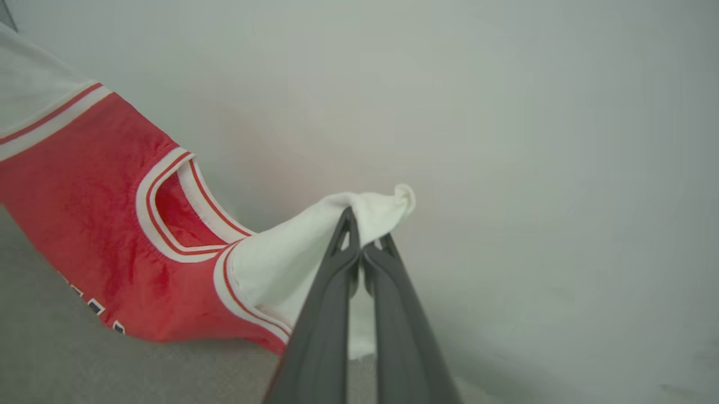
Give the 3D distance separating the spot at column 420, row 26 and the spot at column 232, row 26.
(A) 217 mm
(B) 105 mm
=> (A)
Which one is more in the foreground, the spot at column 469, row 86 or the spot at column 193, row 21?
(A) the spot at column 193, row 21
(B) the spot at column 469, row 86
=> (B)
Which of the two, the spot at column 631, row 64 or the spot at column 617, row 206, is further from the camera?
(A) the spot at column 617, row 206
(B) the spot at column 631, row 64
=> (A)
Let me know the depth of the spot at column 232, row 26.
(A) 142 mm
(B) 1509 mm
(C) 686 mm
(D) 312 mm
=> (D)
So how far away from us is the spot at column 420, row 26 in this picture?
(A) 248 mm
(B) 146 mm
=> (A)
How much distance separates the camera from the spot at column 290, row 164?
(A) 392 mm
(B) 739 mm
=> (A)
